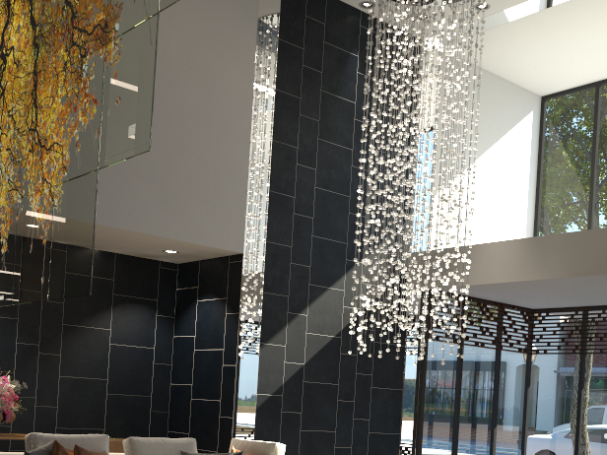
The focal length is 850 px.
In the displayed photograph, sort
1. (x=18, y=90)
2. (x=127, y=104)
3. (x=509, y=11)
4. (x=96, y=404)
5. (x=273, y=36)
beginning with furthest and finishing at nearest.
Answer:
1. (x=509, y=11)
2. (x=273, y=36)
3. (x=96, y=404)
4. (x=18, y=90)
5. (x=127, y=104)

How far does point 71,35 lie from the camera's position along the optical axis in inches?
171

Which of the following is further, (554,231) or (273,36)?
(554,231)

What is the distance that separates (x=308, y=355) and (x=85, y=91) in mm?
5994

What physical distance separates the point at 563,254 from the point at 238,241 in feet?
11.8

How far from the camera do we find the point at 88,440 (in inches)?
267

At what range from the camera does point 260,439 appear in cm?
905

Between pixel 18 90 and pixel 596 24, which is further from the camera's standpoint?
pixel 596 24

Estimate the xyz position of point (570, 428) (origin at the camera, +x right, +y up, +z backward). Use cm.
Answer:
(372, -279, -1162)

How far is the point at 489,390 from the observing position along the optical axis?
11.7 metres

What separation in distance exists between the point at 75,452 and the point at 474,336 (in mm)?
6561

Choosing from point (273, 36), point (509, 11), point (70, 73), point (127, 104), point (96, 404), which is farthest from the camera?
point (509, 11)

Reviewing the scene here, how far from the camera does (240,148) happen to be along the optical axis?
9.36 metres

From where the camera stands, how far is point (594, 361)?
11573 millimetres

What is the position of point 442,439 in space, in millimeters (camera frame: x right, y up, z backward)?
(1856, -2791, -11001)

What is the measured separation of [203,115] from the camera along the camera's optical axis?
909 centimetres

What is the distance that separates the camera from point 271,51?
9.80m

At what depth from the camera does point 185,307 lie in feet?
32.5

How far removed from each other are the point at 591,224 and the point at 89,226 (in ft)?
31.3

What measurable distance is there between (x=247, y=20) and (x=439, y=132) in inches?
126

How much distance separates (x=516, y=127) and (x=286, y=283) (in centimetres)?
493

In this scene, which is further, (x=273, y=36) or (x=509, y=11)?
(x=509, y=11)

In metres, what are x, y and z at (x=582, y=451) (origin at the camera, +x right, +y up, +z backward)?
(3.84, -3.05, -11.39)
